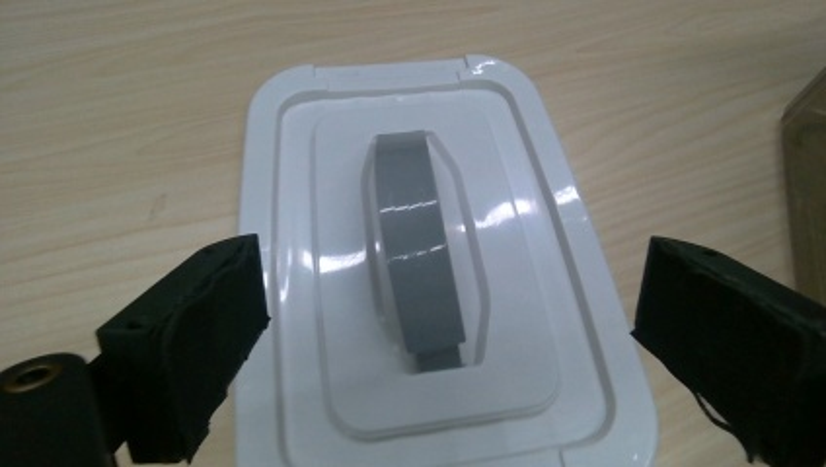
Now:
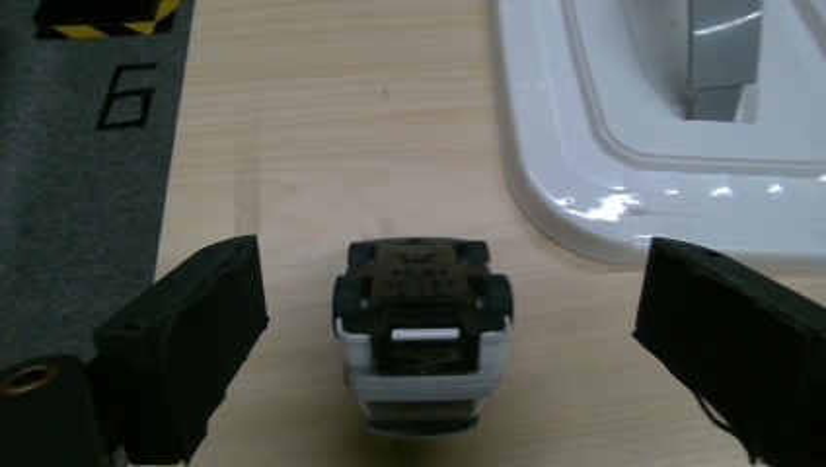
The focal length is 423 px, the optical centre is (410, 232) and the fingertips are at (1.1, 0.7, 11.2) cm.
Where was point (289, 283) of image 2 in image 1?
out of view
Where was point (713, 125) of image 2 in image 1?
[441, 374]
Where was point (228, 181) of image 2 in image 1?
out of view
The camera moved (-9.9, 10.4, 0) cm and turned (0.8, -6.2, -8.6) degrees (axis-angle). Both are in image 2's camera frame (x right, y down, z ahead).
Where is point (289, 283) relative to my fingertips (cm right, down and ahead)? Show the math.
Match in image 1: out of view, so can't triangulate
Estimated depth ≈ 14.9 cm
Right of the camera = (x - centre x) × depth / focal length = (289 - 410) × 14.9 / 423 = -4.3 cm
Down from the camera = (y - centre y) × depth / focal length = (283 - 232) × 14.9 / 423 = 1.8 cm
Offset = (right, down, depth) - fingertips = (-4.3, 1.8, 14.9) - (1.1, 0.7, 11.2) = (-5.4, 1.1, 3.7) cm
Would closing now pinch that exact spot? no
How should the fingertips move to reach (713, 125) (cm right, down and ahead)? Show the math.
Match in image 1: (441, 374)
Lens distortion: small
With the camera's turn undone = (441, 374) rotated by (-0.8, 6.2, 8.6) degrees = (465, 389)
Disparity in y = 389 - 125 = 264 px
Pixels from centre = 389 - 232 = 157 px
Depth = (focal length × move down - pixels from centre × move ahead) / disparity = (423 × 10.4 - 157 × 0) / 264 = (4399.2 - 0) / 264 = 4399.2 / 264 = 16.7 cm
Right of the camera ≈ 12.1 cm
Down from the camera ≈ -4.3 cm
Offset = (right, down, depth) - fingertips = (12.1, -4.3, 16.7) - (1.1, 0.7, 11.2) = (11.0, -5.0, 5.5) cm
Would closing now pinch that exact spot? no
